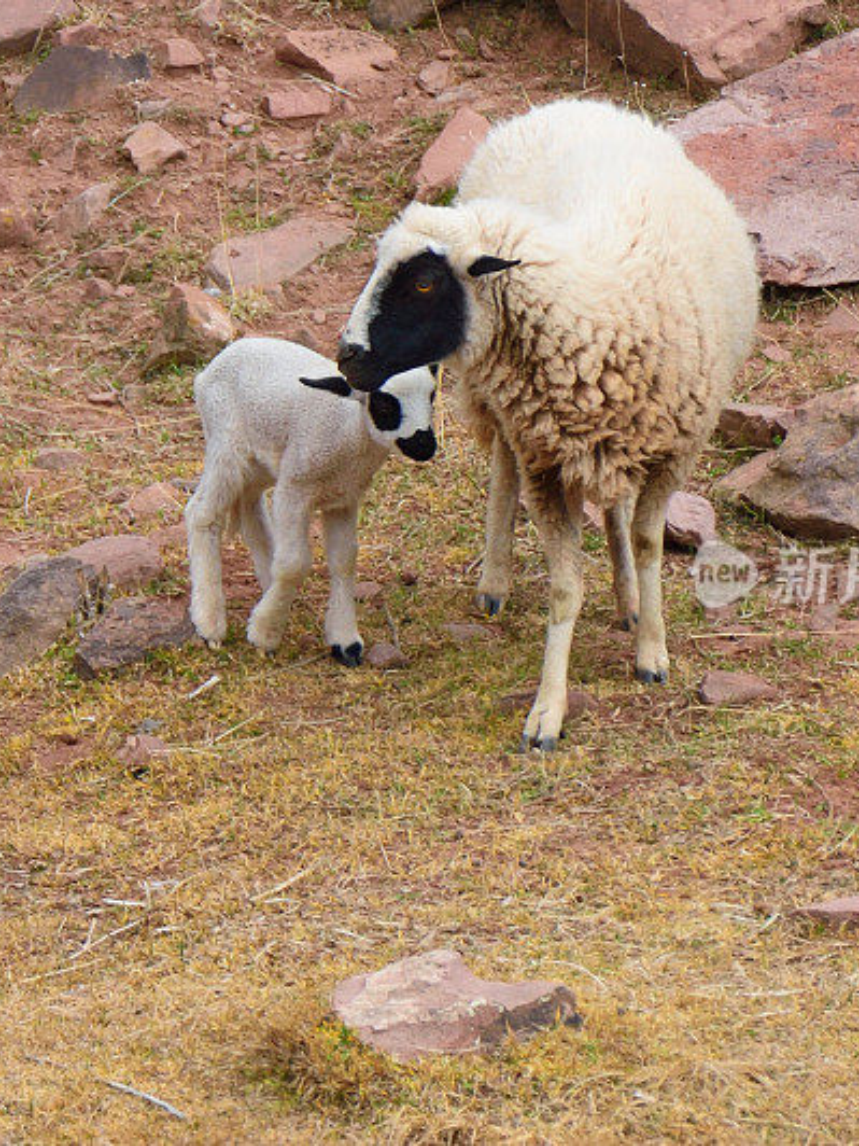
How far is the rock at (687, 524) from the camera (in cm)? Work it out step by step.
Edges: (690, 491), (690, 552)
Actual size ≈ 25.1 cm
Apparent size = 552 - 491 = 61 px
Focal length ≈ 3540 px
Distance from the camera = focal length * actual size / apparent size = 3540 * 25.1 / 61 = 1456.6 cm
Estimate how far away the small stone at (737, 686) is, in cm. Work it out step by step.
Edges: (697, 687), (778, 692)
Actual size ≈ 27.9 cm
Apparent size = sqrt((778 - 697)^2 + (692 - 687)^2) = 81 px
Distance from the camera = focal length * actual size / apparent size = 3540 * 27.9 / 81 = 1219.3 cm
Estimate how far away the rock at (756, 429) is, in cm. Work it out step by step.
Edges: (717, 424), (788, 429)
Actual size ≈ 32.2 cm
Apparent size = sqrt((788 - 717)^2 + (429 - 424)^2) = 71 px
Distance from the camera = focal length * actual size / apparent size = 3540 * 32.2 / 71 = 1605.5 cm
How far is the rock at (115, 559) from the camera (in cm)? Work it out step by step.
Edges: (68, 554), (162, 554)
Actual size ≈ 39.0 cm
Apparent size = 162 - 68 = 94 px
Distance from the camera = focal length * actual size / apparent size = 3540 * 39.0 / 94 = 1468.7 cm
